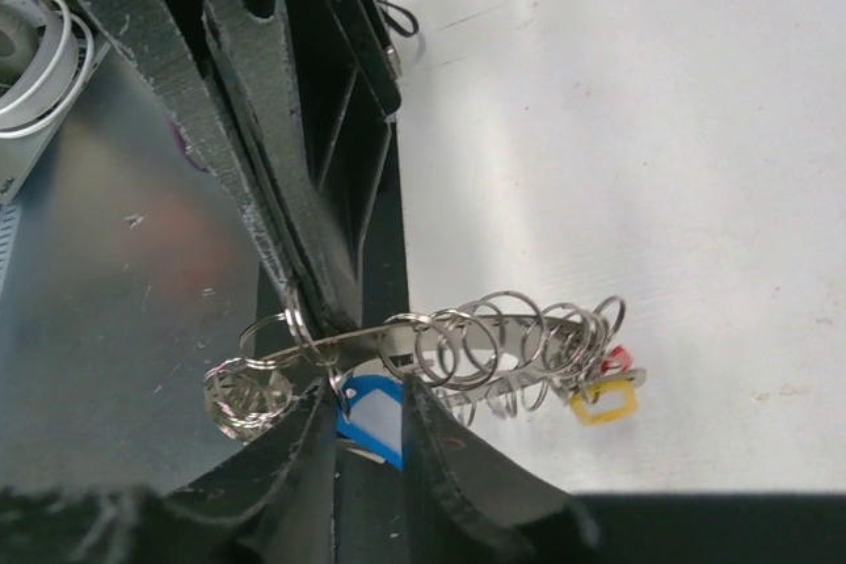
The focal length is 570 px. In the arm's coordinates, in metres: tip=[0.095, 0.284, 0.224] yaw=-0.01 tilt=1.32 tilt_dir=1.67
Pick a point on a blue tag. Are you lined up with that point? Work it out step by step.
Blue tag: pixel (374, 392)
Where the gripper would land, going straight down: (371, 388)
Error right in the image ≈ 0.000 m
Error up in the image ≈ 0.000 m
Image right, in the arm's axes = (cos(yaw), sin(yaw)) = (cos(-0.01), sin(-0.01)) = (1.000, -0.010)
Image up, in the arm's axes = (-sin(yaw), cos(yaw)) = (0.010, 1.000)
Move = error right * image right + error up * image up = 0.000 * (1.000, -0.010) + 0.000 * (0.010, 1.000) = (0.000, 0.000) m
Target = tip + move = (0.095, 0.284) + (0.000, 0.000) = (0.095, 0.284) m
Length of the move = sqrt(0.000^2 + 0.000^2) = 0.000 m
Lined up (within 0.02 m)? 0.000 < 0.02, so yes
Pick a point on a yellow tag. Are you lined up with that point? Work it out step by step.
Yellow tag: pixel (583, 413)
Where the gripper would land, going straight down: (371, 388)
Error right in the image ≈ 0.042 m
Error up in the image ≈ 0.032 m, ignoring height (the point only appears below the landing spot because of the viewpoint)
Image right, in the arm's axes = (cos(yaw), sin(yaw)) = (cos(-0.01), sin(-0.01)) = (1.000, -0.010)
Image up, in the arm's axes = (-sin(yaw), cos(yaw)) = (0.010, 1.000)
Move = error right * image right + error up * image up = 0.042 * (1.000, -0.010) + 0.032 * (0.010, 1.000) = (0.042, 0.032) m
Target = tip + move = (0.095, 0.284) + (0.042, 0.032) = (0.137, 0.316) m
Length of the move = sqrt(0.042^2 + 0.032^2) = 0.053 m
Lined up (within 0.02 m)? 0.053 >= 0.02, so no
